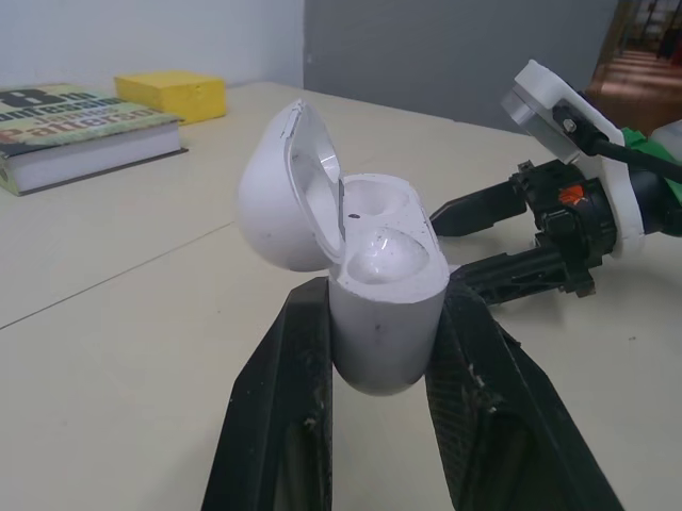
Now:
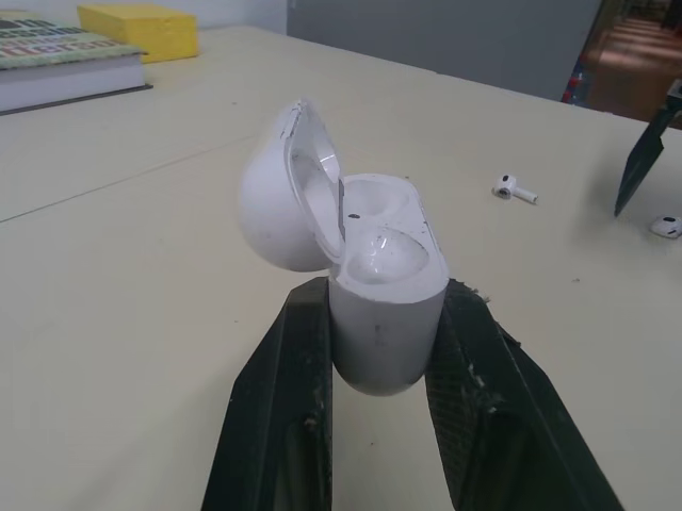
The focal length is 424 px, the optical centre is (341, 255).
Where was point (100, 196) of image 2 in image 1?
[157, 267]
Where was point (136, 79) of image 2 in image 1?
[173, 144]
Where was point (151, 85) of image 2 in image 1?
[187, 149]
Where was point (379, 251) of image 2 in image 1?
moved
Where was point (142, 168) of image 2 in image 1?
[192, 236]
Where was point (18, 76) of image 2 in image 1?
[70, 150]
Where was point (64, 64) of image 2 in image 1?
[110, 136]
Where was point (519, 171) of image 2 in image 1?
hidden
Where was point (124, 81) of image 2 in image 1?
[162, 147]
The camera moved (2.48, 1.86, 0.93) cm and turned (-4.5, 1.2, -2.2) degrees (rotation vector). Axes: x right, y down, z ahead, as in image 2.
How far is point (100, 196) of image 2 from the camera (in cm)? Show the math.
Same point in image 1: (157, 267)
Lens distortion: small
Corrected for the turn = (157, 267) rotated by (4.5, -1.2, 2.2) degrees = (146, 226)
Disparity in x = 146 - 100 = 46 px
Pixels from centre = 146 - 341 = -195 px
Depth = (focal length * move right - pixels from centre * move ahead) / disparity = (424 * 2.48 - (-195) * 0.93) / 46 = (1051.52 - (-181.35)) / 46 = 1232.87 / 46 = 26.8 cm
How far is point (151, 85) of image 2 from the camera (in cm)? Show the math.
Same point in image 1: (187, 149)
Lens distortion: small
Corrected for the turn = (187, 149) rotated by (4.5, -1.2, 2.2) degrees = (178, 106)
Disparity in x = 178 - 151 = 27 px
Pixels from centre = 178 - 341 = -163 px
Depth = (focal length * move right - pixels from centre * move ahead) / disparity = (424 * 2.48 - (-163) * 0.93) / 27 = (1051.52 - (-151.59)) / 27 = 1203.11 / 27 = 44.6 cm
